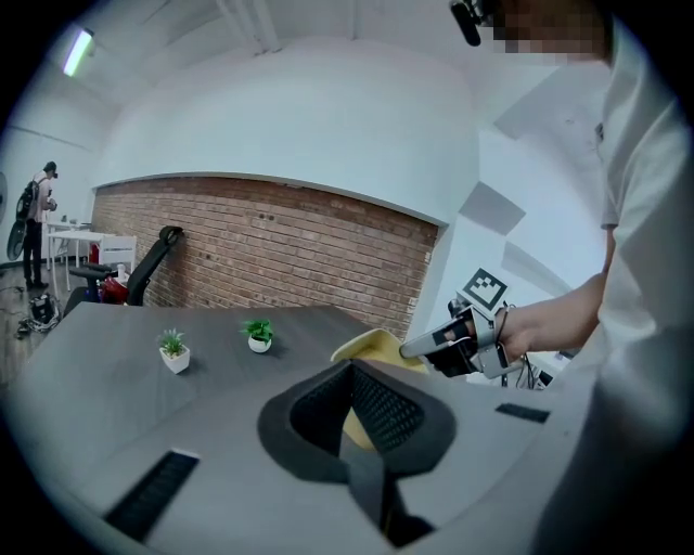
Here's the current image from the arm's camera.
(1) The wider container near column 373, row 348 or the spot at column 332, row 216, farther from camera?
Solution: spot at column 332, row 216
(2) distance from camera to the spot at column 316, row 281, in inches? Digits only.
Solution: 40.0
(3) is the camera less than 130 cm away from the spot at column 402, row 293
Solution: yes
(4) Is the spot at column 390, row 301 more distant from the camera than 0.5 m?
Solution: yes
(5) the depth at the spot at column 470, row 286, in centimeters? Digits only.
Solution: 20.5
